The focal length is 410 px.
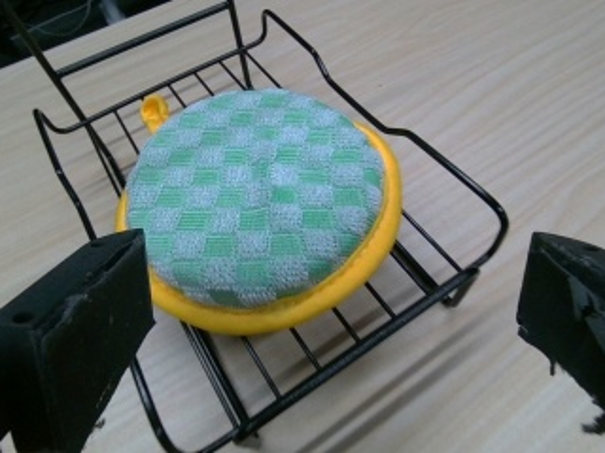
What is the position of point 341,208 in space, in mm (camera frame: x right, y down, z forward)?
(14, -7, 150)

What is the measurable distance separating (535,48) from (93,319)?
324mm

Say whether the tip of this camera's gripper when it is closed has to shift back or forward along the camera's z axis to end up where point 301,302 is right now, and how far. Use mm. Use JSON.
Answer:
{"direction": "forward", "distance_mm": 33}

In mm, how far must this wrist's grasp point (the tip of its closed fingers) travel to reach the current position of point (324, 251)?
31

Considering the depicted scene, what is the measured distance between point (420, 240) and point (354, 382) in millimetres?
79

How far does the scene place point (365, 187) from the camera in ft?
0.508

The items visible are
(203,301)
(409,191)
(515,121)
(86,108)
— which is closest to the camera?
(203,301)

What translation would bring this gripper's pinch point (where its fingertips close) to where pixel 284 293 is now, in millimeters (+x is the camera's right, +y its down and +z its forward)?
(-14, 16, 30)

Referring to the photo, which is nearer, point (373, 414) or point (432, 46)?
point (373, 414)

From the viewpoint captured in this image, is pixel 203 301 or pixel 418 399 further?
pixel 418 399

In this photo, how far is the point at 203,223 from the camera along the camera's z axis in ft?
0.498

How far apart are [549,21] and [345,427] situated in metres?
0.312

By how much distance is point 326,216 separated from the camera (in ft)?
0.487

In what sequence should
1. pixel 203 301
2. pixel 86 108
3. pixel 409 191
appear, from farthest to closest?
1. pixel 86 108
2. pixel 409 191
3. pixel 203 301

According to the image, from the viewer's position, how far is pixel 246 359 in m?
0.188

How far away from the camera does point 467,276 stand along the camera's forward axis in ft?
0.509

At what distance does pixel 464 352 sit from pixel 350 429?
60 mm

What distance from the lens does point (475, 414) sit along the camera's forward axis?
16.9 cm

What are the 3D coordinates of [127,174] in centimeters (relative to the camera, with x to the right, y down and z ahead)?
(-10.8, -3.2, 25.2)

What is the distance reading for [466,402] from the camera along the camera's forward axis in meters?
0.171

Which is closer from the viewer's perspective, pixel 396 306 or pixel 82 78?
pixel 396 306

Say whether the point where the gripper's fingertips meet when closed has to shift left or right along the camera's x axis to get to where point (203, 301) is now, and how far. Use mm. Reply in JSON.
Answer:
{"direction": "left", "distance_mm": 44}

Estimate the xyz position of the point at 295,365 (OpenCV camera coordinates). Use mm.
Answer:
(-3, 63, 186)

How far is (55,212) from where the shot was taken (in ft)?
0.794

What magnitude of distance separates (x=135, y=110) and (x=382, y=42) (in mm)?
184

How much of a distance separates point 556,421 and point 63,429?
17.9 centimetres

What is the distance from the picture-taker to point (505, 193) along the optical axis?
0.734 feet
